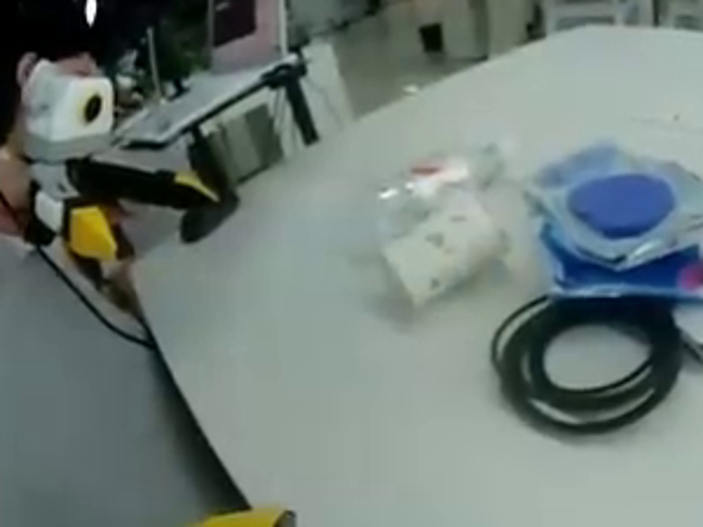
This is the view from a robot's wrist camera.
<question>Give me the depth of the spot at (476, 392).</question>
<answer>~0.3 m</answer>
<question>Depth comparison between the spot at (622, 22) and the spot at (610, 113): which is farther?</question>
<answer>the spot at (622, 22)</answer>
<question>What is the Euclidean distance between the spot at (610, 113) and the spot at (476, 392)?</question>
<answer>~0.5 m</answer>
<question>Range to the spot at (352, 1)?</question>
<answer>~5.3 m</answer>
